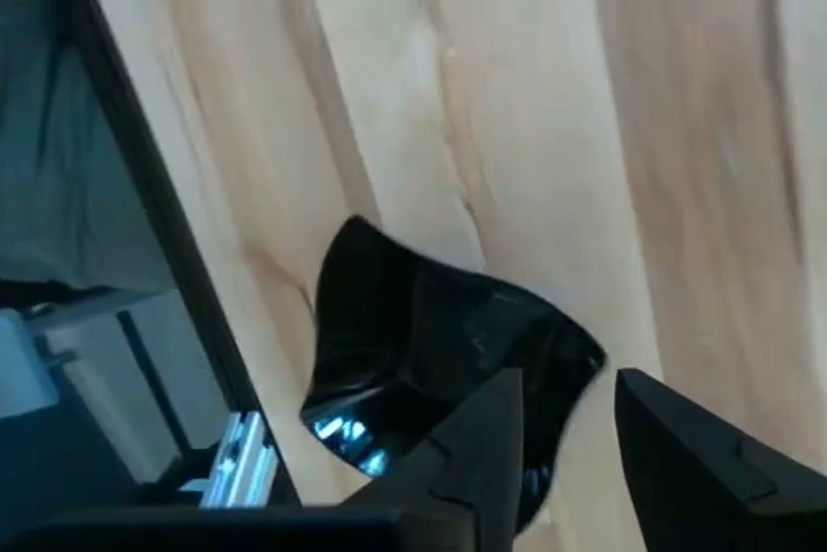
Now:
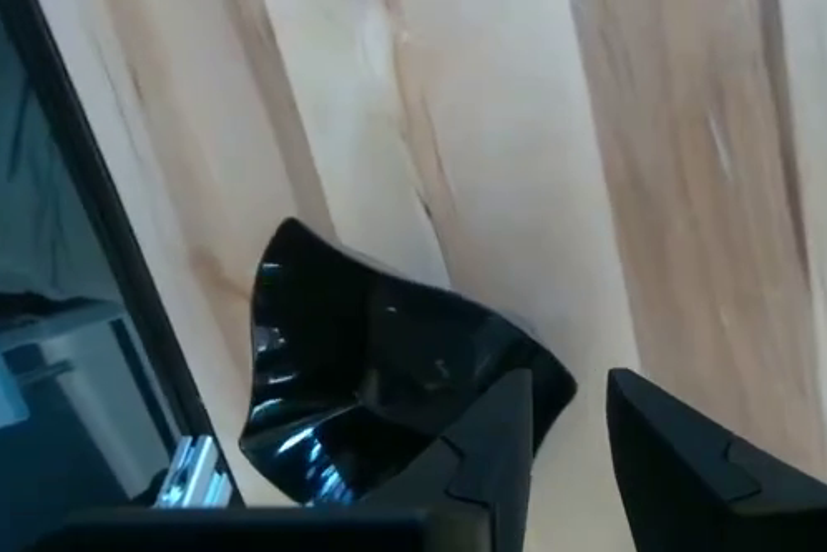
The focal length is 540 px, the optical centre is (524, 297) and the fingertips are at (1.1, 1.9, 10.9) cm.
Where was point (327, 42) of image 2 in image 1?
[378, 57]
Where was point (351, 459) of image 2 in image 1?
[391, 431]
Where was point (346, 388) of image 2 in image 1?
[391, 365]
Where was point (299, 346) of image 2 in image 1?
[355, 327]
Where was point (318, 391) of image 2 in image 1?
[368, 368]
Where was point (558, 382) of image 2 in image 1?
[587, 353]
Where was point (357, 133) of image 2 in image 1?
[405, 140]
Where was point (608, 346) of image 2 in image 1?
[629, 322]
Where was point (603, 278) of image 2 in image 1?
[625, 263]
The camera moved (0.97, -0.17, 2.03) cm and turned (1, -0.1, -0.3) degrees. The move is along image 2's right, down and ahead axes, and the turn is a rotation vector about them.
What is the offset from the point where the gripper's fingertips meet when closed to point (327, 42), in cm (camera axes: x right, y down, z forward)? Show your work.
Same point in image 1: (378, 57)
Lens distortion: small
Corrected for the turn = (378, 57) rotated by (-1, 0.1, 0.3) degrees = (381, 68)
Shift in x = 381 - 327 = 54 px
Pixels from centre = 381 - 524 = -143 px
Depth = (focal length × move right - pixels from centre × move ahead) / shift = (540 × 0.97 - (-143) × 2.03) / 54 = (523.8 - (-290.29)) / 54 = 814.09 / 54 = 15.1 cm
Right of the camera = (x - centre x) × depth / focal length = (327 - 524) × 15.1 / 540 = -5.5 cm
Down from the camera = (y - centre y) × depth / focal length = (42 - 297) × 15.1 / 540 = -7.1 cm
From the fingertips = (right, down, depth) - fingertips = (-5.5, -7.1, 15.1) - (1.1, 1.9, 10.9) = (-6.6, -9.0, 4.2) cm
Between the fingers? no
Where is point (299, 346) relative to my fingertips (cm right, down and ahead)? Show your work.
Same point in image 1: (355, 327)
Lens distortion: small
Corrected for the turn = (355, 327) rotated by (-1, 0.1, 0.3) degrees = (356, 336)
Shift in x = 356 - 299 = 57 px
Pixels from centre = 356 - 524 = -168 px
Depth = (focal length × move right - pixels from centre × move ahead) / shift = (540 × 0.97 - (-168) × 2.03) / 57 = (523.8 - (-341.04)) / 57 = 864.84 / 57 = 15.2 cm
Right of the camera = (x - centre x) × depth / focal length = (299 - 524) × 15.2 / 540 = -6.3 cm
Down from the camera = (y - centre y) × depth / focal length = (346 - 297) × 15.2 / 540 = 1.4 cm
From the fingertips = (right, down, depth) - fingertips = (-6.3, 1.4, 15.2) - (1.1, 1.9, 10.9) = (-7.4, -0.5, 4.3) cm
Between the fingers? no
